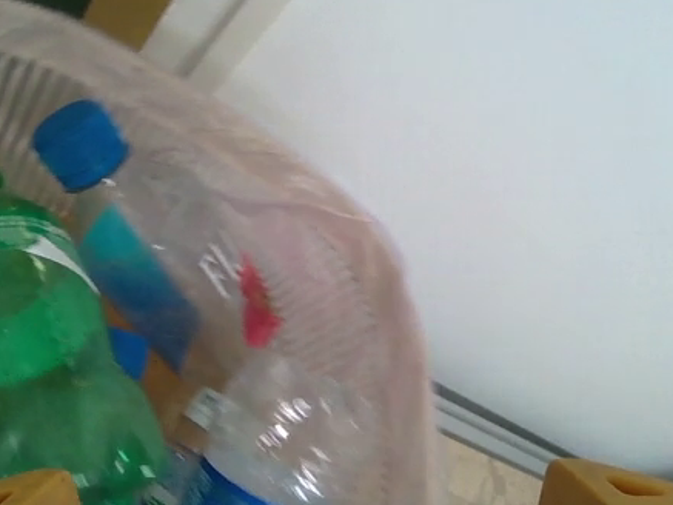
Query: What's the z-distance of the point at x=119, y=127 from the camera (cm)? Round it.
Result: 25 centimeters
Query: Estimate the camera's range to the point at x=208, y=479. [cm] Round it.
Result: 21 centimeters
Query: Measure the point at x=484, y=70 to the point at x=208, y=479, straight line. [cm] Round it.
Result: 35 centimeters
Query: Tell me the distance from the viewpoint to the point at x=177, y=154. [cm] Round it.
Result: 26 centimeters
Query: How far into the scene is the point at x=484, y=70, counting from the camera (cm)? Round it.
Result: 44 centimeters
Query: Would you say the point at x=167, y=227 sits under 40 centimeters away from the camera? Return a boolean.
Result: True
